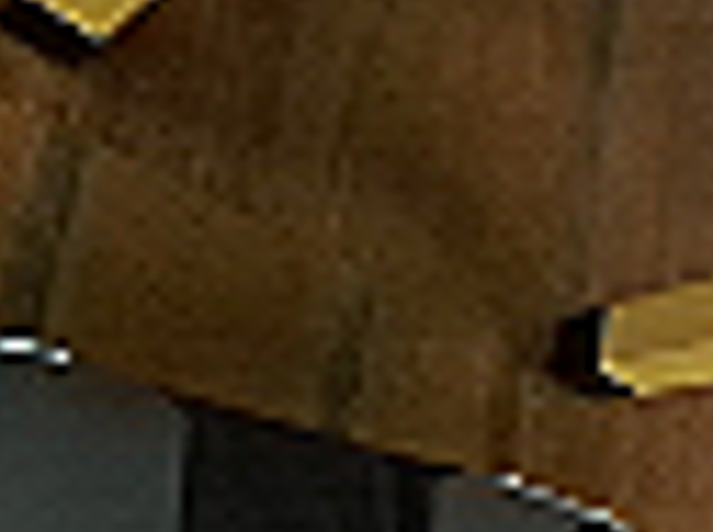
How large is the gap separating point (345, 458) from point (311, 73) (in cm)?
50.8

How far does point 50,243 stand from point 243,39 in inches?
11.82

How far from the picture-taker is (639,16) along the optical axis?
1452mm

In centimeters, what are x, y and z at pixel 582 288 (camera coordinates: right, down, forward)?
(27.4, 3.0, 126.1)

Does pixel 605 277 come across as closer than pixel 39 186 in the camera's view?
No

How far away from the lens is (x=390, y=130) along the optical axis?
112.4cm

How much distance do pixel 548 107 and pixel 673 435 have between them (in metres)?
0.443

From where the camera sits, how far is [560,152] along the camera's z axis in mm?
1288

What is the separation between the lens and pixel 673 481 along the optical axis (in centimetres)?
128.9

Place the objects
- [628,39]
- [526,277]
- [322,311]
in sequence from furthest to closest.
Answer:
[628,39] → [526,277] → [322,311]

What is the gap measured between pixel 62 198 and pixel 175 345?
0.158 metres

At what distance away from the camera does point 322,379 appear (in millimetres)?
998

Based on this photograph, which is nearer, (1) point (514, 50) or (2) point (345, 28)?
(2) point (345, 28)

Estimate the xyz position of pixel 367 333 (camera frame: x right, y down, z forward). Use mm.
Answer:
(11, 70, 1043)

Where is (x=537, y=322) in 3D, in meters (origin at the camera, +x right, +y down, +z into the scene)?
(0.209, 0.067, 1.198)

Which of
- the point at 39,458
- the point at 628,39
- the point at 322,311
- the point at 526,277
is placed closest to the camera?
the point at 39,458

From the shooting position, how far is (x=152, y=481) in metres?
0.556

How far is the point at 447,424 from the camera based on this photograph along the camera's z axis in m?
1.083

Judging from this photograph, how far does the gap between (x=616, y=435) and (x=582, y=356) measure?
140 mm

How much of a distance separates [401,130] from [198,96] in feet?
0.816

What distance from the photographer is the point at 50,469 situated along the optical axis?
52.5 cm

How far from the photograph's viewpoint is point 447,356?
1.104 metres

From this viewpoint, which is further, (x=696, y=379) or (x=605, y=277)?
(x=605, y=277)
